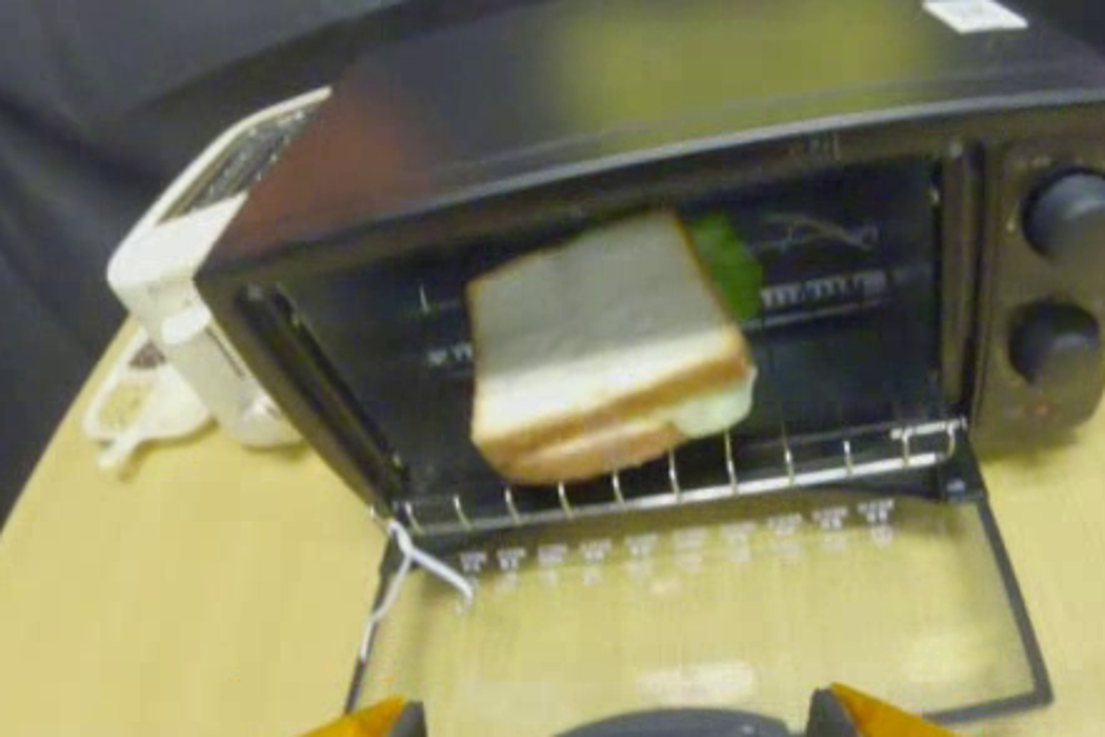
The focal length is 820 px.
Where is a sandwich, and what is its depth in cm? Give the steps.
Location: (602, 349)
Edges: (471, 402), (724, 306)
Apparent size = sqrt((724 - 471)^2 + (402 - 306)^2) = 271 px
True size: about 9.6 cm
Distance from the camera = focal length * true size / apparent size = 820 * 9.6 / 271 = 29.0 cm
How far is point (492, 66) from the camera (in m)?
0.315
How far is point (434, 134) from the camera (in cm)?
27.4
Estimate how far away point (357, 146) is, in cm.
28.8
